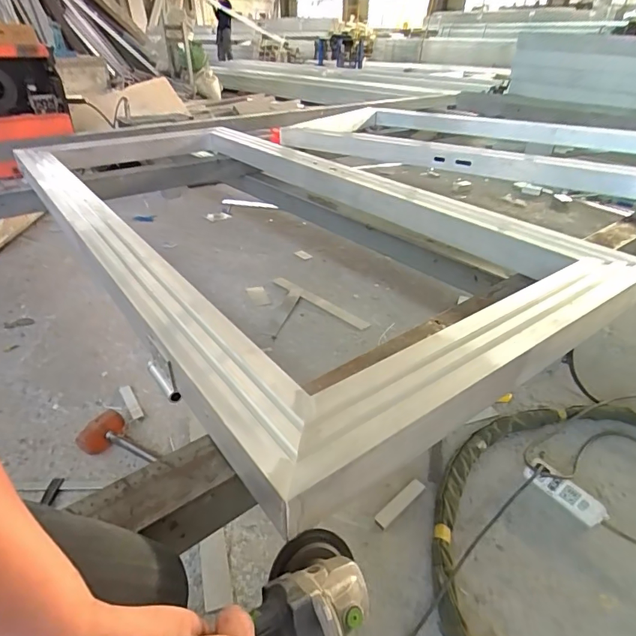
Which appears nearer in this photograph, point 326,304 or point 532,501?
point 532,501

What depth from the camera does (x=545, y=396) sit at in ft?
4.193

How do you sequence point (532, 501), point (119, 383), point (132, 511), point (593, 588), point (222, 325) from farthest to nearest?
point (119, 383) → point (532, 501) → point (593, 588) → point (222, 325) → point (132, 511)

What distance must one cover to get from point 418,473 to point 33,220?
225.1cm

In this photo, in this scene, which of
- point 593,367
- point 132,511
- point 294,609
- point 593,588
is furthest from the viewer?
point 593,367

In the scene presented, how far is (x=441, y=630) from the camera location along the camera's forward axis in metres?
0.738

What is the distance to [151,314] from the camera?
65.7 centimetres

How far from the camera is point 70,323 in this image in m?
1.560

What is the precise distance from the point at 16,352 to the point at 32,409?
1.078 feet

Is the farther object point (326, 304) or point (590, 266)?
point (326, 304)

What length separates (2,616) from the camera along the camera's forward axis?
25.1cm

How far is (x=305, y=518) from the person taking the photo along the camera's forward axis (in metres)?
0.415

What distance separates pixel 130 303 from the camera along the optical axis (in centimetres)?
69.9

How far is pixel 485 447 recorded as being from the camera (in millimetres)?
1069

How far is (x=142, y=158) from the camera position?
5.469ft

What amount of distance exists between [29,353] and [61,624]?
1.381 m

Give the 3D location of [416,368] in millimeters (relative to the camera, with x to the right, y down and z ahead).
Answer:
(125, 65, 558)

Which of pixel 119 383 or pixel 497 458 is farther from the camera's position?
pixel 119 383

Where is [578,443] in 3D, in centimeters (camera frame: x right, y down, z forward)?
(66.2, 32.1, 110.6)

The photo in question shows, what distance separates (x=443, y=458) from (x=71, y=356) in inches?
44.94

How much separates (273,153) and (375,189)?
50.8cm

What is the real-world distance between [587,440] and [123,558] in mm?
1151

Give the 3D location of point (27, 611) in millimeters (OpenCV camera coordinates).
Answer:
(-175, 177, 255)
